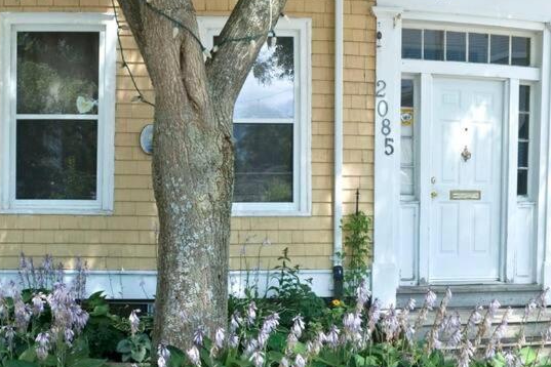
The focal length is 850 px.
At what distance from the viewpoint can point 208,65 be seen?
489 centimetres

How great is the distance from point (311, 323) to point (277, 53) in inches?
107

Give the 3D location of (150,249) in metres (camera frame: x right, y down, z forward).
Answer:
(-1.10, 0.58, 7.48)

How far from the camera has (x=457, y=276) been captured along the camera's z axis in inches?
332

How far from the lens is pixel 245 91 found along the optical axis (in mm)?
7637

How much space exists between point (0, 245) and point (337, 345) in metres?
3.70

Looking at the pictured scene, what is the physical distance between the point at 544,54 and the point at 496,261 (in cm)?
205

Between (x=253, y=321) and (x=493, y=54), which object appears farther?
(x=493, y=54)

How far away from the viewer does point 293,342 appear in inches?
173

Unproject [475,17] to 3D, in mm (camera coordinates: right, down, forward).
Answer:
(1870, -1560, 8111)

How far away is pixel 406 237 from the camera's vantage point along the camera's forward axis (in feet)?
26.9

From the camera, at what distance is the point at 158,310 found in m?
4.87

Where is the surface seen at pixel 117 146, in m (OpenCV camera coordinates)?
(-1.39, -0.33, 7.40)

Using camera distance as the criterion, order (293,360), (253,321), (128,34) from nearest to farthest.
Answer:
(293,360) < (253,321) < (128,34)

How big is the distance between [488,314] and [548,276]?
3.86 meters

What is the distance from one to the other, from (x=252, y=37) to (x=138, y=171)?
113 inches

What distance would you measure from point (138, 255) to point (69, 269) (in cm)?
61

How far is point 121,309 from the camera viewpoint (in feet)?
24.5

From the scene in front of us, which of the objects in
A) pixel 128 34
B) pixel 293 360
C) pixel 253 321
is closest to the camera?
pixel 293 360

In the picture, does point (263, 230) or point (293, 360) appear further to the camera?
point (263, 230)

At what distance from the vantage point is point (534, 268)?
8552mm

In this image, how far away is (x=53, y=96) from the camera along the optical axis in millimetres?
7473

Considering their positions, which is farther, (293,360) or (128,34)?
(128,34)
